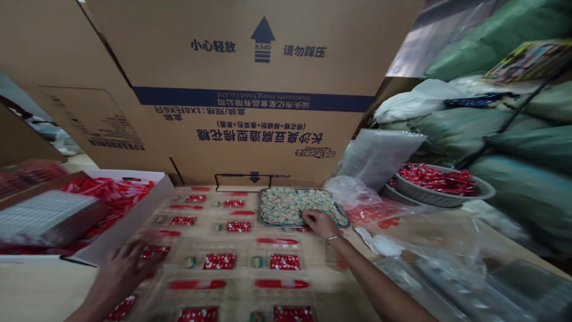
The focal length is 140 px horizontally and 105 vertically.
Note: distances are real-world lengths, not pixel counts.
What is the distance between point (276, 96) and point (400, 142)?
0.423 meters

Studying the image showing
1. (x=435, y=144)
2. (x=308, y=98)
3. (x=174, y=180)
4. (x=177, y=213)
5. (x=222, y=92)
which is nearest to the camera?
(x=222, y=92)

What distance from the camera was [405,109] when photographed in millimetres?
1124

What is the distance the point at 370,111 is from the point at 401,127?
0.989ft

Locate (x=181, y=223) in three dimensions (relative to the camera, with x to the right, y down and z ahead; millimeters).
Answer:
(-343, 272, 425)

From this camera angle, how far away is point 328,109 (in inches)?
17.15

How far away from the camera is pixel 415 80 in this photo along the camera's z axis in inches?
44.58

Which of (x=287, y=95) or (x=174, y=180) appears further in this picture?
(x=174, y=180)

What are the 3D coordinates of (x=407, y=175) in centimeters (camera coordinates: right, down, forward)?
(46.7, 7.4, 64.4)

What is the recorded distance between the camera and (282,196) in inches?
21.75

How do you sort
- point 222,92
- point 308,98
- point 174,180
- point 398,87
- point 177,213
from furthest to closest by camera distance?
point 398,87
point 174,180
point 177,213
point 308,98
point 222,92

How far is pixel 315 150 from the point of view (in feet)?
1.764

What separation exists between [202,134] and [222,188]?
320 mm

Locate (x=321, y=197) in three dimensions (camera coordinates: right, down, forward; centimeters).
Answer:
(13.4, 19.5, 59.9)

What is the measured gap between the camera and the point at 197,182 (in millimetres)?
600

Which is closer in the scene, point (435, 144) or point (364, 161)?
point (364, 161)

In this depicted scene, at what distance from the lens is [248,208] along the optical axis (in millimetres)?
536

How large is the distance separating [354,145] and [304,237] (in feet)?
1.468

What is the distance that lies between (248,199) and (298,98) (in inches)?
19.75

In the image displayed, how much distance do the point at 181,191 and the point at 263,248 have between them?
439 mm

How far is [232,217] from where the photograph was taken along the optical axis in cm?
48.3

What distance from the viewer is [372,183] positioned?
60.7 cm

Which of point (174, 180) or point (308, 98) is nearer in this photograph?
point (308, 98)
